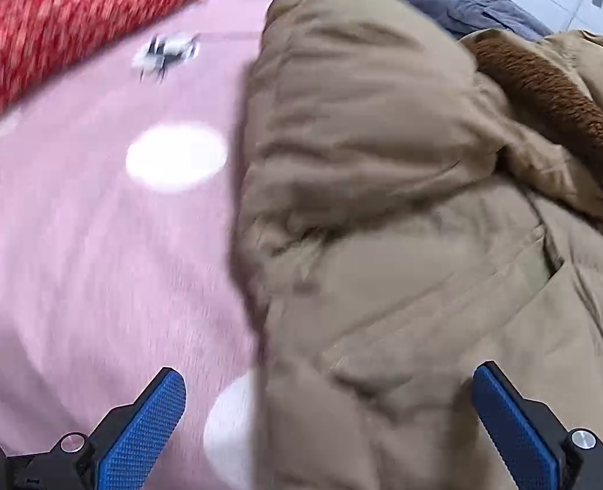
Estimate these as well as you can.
1. Compare the depth of point (521, 446) and point (514, 163); which is closer to the camera?
point (521, 446)
2. Point (514, 163) is how far from point (86, 210), in centimetres?
about 25.0 centimeters
3. What is the depth value of point (267, 297), in centimetres?
about 15.9 centimeters
4. Give me the range from the camera to point (446, 409). Use centimetres.
about 11.5 centimeters
5. Give me the range from the camera to point (71, 167). Use centimetres.
about 19.5 centimeters
6. How far off is point (86, 210) from whoever took this picture, in centimetres?
about 17.9 centimeters
7. Depth of point (259, 313) from the viewer, in centimetres?
about 16.1 centimeters
